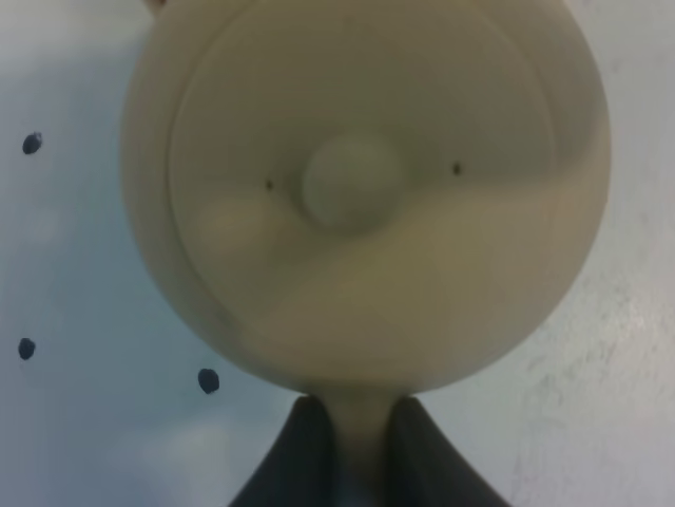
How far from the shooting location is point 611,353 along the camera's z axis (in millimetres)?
228

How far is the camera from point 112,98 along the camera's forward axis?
0.24 m

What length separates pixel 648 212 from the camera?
0.22 metres

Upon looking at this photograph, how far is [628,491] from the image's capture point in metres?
0.23

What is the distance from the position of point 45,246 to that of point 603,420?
0.21 m

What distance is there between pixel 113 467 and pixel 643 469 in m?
0.20

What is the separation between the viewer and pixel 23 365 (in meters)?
0.25

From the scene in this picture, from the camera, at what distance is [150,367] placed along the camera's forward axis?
0.801ft

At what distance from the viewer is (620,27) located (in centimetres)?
21.8

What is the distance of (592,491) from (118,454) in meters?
0.18

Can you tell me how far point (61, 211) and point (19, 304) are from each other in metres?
0.04

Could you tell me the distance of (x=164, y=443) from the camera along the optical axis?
9.71 inches

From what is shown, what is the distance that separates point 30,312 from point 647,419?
0.23m

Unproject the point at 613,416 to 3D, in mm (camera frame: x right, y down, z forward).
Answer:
(98, 59, 230)

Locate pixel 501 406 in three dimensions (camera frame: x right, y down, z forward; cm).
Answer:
(6.0, 5.6, 23.3)

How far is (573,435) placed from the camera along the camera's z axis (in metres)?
0.23

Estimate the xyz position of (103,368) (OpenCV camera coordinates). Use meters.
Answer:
(-0.088, 0.045, 0.246)

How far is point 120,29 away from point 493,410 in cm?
19.3
